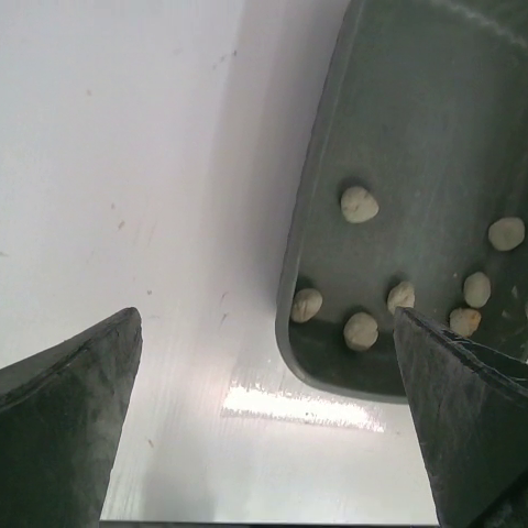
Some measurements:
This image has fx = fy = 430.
Question: What depth does the camera see the dark grey tray at (465, 109) at? (in cm)
Answer: 38.9 centimeters

Question: Please say whether the dark grey tray at (465, 109) lies to the right of the robot's hand.
Answer: Yes

